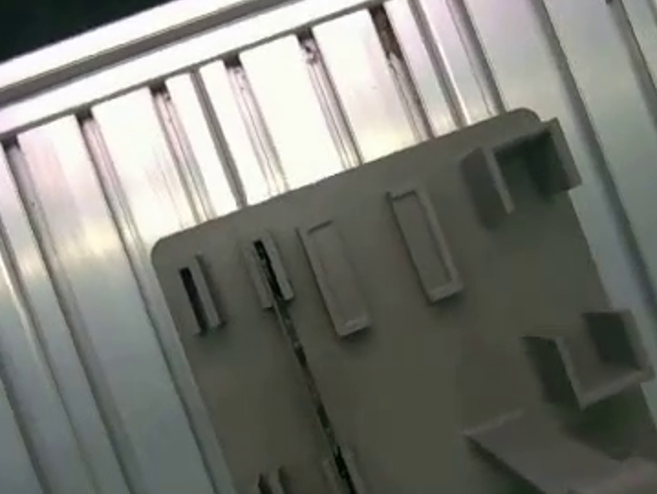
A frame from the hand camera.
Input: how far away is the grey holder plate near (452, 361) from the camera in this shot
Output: 36.0 cm.
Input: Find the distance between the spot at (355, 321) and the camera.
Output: 34.8 cm.
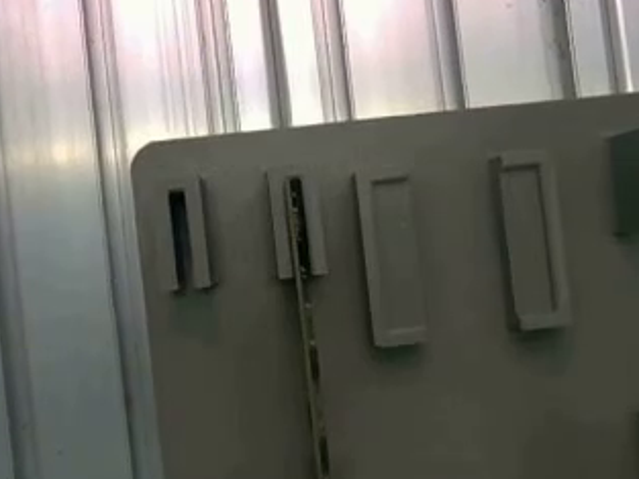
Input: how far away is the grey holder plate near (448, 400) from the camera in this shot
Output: 27.2 cm.
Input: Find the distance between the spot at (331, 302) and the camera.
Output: 26.9 cm.
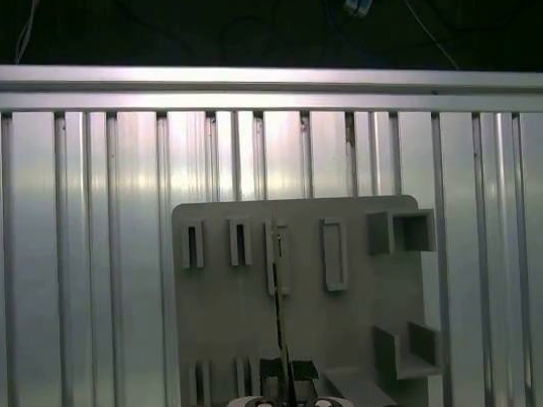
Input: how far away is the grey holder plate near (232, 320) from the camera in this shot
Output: 31.4 cm.
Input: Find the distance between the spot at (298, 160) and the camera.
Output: 34.1 cm.
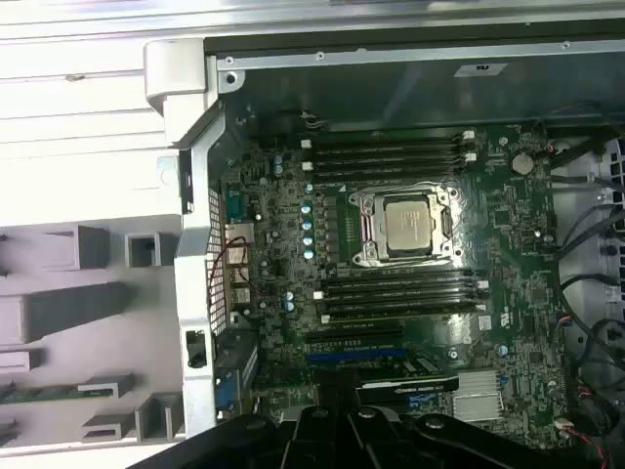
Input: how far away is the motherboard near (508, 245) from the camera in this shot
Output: 36.3 cm.
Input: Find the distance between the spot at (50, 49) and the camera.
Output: 37.7 cm.
